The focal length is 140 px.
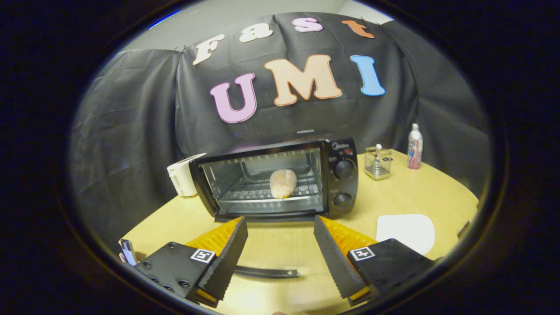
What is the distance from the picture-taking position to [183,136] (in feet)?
2.581

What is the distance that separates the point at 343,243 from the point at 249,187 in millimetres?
392

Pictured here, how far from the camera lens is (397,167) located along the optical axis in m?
0.439

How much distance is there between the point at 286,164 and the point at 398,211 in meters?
0.383

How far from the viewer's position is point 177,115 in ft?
2.436

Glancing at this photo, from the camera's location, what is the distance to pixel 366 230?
0.759 feet

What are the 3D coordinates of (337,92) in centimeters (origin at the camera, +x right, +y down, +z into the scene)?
(26.7, -40.1, 59.6)

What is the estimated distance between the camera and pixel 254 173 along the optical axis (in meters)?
0.496

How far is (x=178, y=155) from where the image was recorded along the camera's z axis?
80.3 centimetres

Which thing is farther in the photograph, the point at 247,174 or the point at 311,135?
the point at 247,174

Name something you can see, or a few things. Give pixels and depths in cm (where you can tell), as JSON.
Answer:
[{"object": "desk", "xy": [393, 197], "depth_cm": 30.1}, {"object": "wire rack", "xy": [245, 192]}, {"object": "small wire basket", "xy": [378, 162]}, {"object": "white appliance", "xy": [183, 177], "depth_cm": 47.3}, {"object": "oven", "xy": [280, 177], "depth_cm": 29.5}, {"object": "bottle", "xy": [414, 152]}]

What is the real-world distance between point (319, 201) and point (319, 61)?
74.4cm

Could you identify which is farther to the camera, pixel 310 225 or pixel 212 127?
pixel 212 127

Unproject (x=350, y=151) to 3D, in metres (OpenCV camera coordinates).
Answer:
(0.114, -0.024, 0.225)

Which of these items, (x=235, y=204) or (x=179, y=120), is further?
(x=179, y=120)

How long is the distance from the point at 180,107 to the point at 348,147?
1.056m

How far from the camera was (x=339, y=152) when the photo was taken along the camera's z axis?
0.745ft

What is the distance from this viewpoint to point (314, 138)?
0.846 feet
